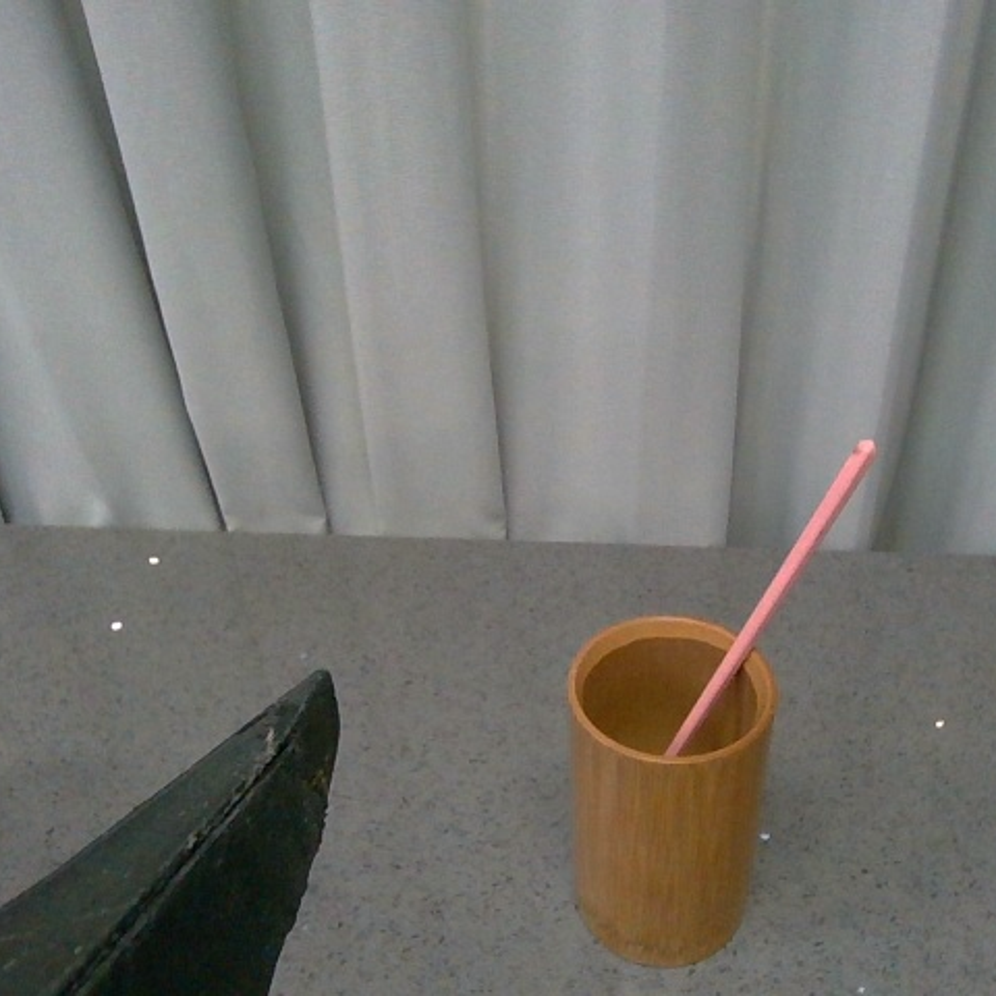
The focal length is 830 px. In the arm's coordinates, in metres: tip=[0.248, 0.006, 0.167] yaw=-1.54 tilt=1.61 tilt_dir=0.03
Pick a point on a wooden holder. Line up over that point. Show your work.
Wooden holder: pixel (662, 824)
Spot straight below the gripper: below the image
Offset right in the image ≈ 0.011 m
Offset up in the image ≈ 0.133 m
Image right, in the arm's axes = (cos(yaw), sin(yaw)) = (cos(-1.54), sin(-1.54)) = (0.031, -1.000)
Image up, in the arm's axes = (-sin(yaw), cos(yaw)) = (1.000, 0.031)
Move = offset right · image right + offset up · image up = 0.011 · (0.031, -1.000) + 0.133 · (1.000, 0.031) = (0.133, -0.007) m
New position = tip + move = (0.248, 0.006) + (0.133, -0.007) = (0.381, -0.001) m
Length of the move = √(0.133² + (-0.007)²) = 0.133 m
Lined up to begin with (within 0.02 m)? 0.133 ≥ 0.02, so no
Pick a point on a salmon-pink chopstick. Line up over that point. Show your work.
Salmon-pink chopstick: pixel (866, 451)
Spot straight below the gripper: below the image
Offset right in the image ≈ 0.091 m
Offset up in the image ≈ 0.203 m
Image right, in the arm's axes = (cos(yaw), sin(yaw)) = (cos(-1.54), sin(-1.54)) = (0.031, -1.000)
Image up, in the arm's axes = (-sin(yaw), cos(yaw)) = (1.000, 0.031)
Move = offset right · image right + offset up · image up = 0.091 · (0.031, -1.000) + 0.203 · (1.000, 0.031) = (0.206, -0.085) m
New position = tip + move = (0.248, 0.006) + (0.206, -0.085) = (0.454, -0.079) m
Length of the move = √(0.206² + (-0.085)²) = 0.223 m
Lined up to begin with (within 0.02 m)? 0.223 ≥ 0.02, so no
